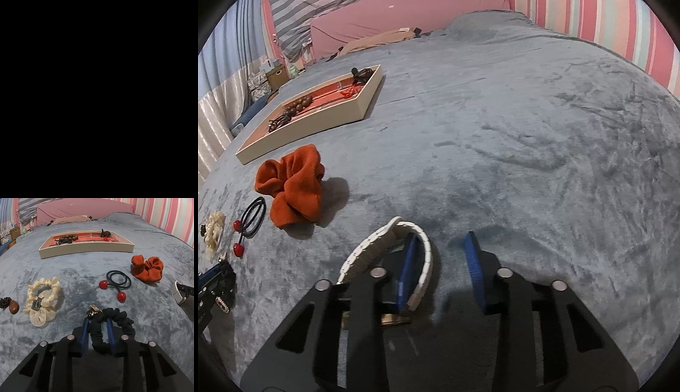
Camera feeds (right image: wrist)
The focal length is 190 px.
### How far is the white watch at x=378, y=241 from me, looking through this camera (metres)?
That's 0.111 m.

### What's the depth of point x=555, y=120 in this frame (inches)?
Roughly 7.4 in from the viewpoint.

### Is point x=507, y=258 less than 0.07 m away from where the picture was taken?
No

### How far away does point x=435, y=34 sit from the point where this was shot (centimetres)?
The camera is 112.5 cm from point x=435, y=34.

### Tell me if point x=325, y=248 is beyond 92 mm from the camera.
Yes

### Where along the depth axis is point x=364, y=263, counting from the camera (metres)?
The depth is 0.109 m.

